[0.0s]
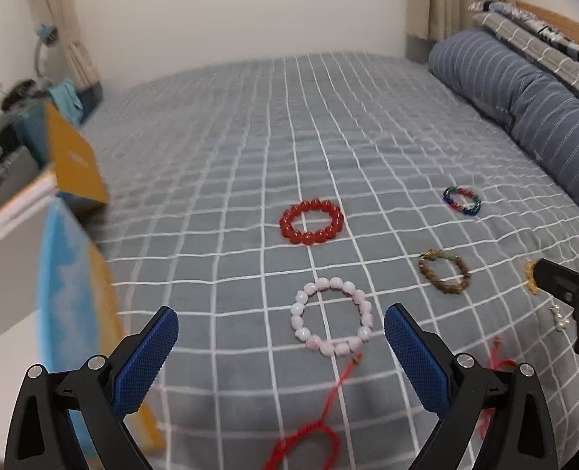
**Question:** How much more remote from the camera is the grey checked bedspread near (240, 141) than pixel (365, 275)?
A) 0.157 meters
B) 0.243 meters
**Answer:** B)

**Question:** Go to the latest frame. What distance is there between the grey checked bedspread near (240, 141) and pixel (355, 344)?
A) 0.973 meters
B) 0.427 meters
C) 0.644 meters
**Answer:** B)

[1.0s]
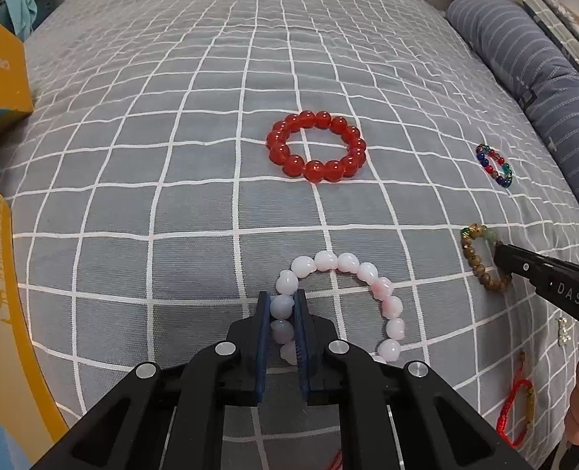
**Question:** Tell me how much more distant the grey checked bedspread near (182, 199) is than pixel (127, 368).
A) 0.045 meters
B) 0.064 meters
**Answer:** A)

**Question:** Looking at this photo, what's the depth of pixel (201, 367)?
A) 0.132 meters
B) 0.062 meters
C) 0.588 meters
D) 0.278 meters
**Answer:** B)

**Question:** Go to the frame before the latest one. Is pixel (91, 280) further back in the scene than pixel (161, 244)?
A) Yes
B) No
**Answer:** B)

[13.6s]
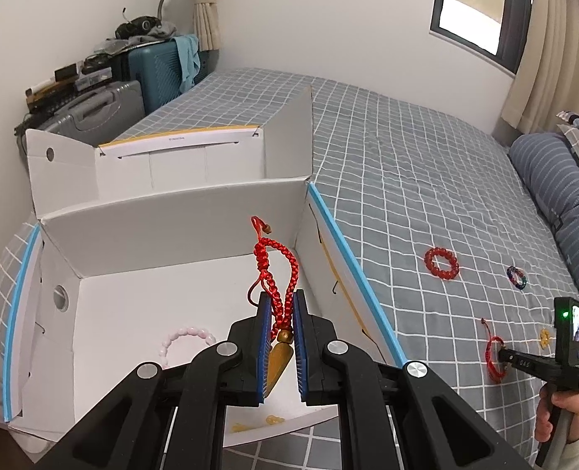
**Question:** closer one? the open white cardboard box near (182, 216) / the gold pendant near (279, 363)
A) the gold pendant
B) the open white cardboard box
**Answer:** A)

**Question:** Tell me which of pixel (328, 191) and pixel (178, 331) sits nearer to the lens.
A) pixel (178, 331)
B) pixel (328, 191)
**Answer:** A)

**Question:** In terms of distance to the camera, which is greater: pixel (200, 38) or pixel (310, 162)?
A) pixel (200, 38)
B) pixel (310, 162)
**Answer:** A)

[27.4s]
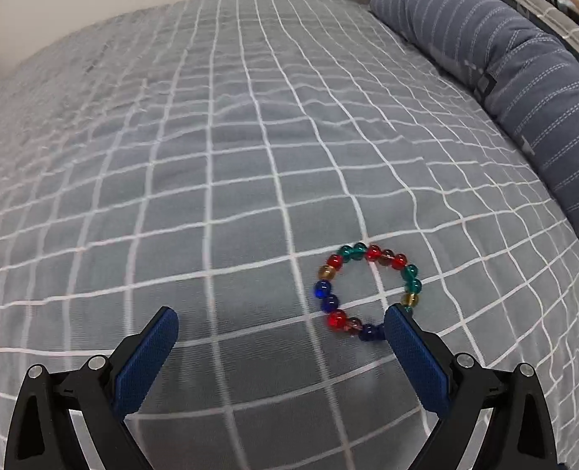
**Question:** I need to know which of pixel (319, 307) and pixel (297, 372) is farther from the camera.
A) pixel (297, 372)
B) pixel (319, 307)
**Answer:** B)

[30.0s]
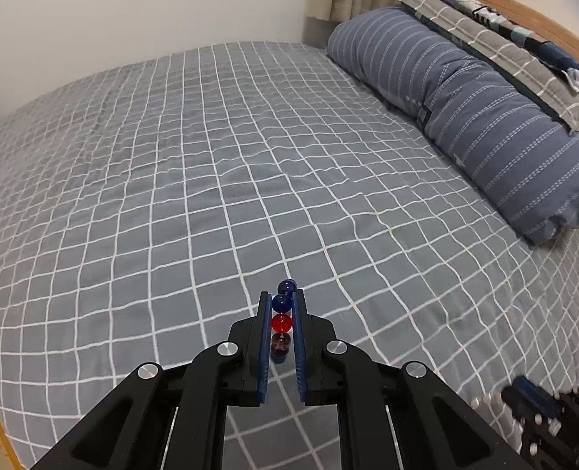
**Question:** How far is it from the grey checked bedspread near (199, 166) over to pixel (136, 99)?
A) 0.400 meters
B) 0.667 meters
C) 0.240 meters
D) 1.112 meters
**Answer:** A)

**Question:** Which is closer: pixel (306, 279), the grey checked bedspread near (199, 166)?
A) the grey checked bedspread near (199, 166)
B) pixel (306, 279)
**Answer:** B)

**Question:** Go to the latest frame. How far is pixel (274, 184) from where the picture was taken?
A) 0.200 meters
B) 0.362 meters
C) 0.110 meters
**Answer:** B)

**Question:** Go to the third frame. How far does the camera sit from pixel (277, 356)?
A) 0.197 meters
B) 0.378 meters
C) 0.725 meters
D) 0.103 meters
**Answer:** D)

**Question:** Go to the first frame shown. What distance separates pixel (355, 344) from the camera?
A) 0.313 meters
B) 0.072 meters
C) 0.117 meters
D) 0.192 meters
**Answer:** D)

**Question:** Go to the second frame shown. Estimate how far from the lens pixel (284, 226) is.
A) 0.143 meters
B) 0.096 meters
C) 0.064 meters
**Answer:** A)

